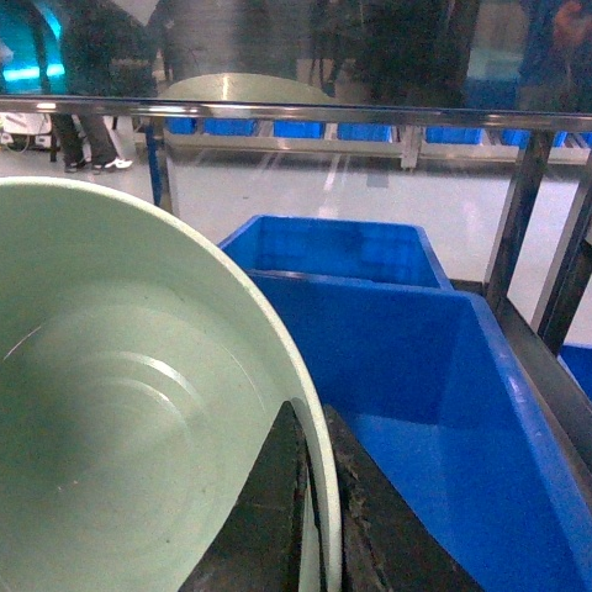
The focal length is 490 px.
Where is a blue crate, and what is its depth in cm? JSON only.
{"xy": [374, 252], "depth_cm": 96.9}
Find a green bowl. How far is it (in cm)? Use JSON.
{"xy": [75, 373], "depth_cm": 12.8}
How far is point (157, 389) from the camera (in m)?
0.125
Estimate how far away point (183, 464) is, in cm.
12.1
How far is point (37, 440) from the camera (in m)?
0.127
